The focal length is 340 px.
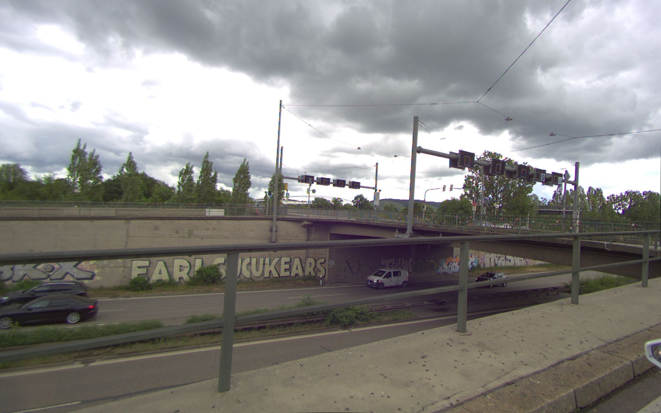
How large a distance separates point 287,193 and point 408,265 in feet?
81.3

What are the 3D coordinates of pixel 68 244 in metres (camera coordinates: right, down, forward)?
(-20.94, 2.73, 26.86)

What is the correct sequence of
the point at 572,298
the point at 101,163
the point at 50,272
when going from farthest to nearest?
1. the point at 101,163
2. the point at 572,298
3. the point at 50,272

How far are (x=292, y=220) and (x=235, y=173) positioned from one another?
1289 cm

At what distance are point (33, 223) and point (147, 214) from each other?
24.9 feet

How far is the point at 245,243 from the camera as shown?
34.0 metres

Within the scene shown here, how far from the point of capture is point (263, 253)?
114 ft

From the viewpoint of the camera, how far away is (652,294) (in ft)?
17.8

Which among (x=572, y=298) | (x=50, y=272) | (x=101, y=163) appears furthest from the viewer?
(x=101, y=163)

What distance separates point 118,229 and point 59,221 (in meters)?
4.02

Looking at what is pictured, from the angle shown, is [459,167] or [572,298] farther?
[572,298]

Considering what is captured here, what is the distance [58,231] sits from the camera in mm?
26532

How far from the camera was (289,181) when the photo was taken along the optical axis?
54.6 metres

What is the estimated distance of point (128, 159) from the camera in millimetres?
39162

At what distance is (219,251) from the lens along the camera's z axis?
3263 centimetres

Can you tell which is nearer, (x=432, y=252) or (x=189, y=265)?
(x=189, y=265)

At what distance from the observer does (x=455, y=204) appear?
7309 cm

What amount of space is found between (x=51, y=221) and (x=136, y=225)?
567 cm

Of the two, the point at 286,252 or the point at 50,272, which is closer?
the point at 50,272

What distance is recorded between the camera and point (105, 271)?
28082mm

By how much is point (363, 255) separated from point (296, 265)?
8.72 m

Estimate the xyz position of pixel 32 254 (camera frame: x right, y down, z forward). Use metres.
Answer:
(-22.82, 3.34, 25.74)

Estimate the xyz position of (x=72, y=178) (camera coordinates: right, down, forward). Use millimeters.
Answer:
(-27248, -3041, 35453)
